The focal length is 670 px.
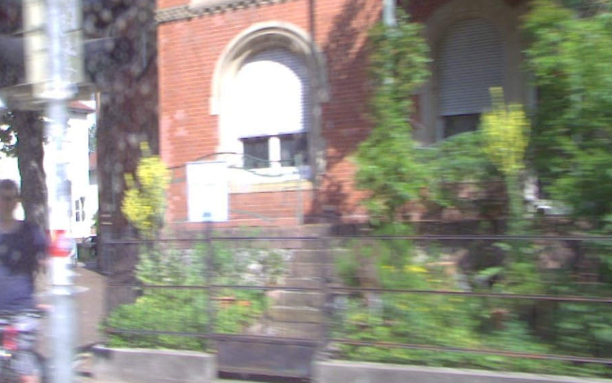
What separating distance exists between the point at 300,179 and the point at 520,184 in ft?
9.32

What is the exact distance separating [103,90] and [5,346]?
5.36 feet

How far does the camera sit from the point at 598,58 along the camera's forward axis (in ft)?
23.2

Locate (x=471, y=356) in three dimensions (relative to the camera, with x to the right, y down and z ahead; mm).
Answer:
(1249, 1220, 5355)

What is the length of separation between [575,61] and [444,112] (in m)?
4.39

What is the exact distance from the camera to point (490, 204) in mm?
8826

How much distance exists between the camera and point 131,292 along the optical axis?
24.5ft

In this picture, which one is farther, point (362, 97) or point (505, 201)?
point (362, 97)

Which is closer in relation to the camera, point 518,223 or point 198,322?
point 198,322

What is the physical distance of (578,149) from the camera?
8.63 metres

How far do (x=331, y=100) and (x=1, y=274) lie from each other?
8.06 m

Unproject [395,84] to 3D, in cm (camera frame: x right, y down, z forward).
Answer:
(112, -133, 920)

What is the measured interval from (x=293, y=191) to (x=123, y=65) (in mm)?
8257

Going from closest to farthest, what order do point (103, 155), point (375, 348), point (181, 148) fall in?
point (375, 348)
point (181, 148)
point (103, 155)

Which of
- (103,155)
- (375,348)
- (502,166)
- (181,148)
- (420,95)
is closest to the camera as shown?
(375,348)

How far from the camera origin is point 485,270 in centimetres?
884

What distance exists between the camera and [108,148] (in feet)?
82.4

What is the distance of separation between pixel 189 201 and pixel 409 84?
471 cm

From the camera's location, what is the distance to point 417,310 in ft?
20.2

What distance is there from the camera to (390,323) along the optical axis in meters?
6.16

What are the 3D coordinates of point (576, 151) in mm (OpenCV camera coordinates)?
(2574, -351, 7127)

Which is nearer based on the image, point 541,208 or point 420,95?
point 541,208

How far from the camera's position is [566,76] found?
829cm
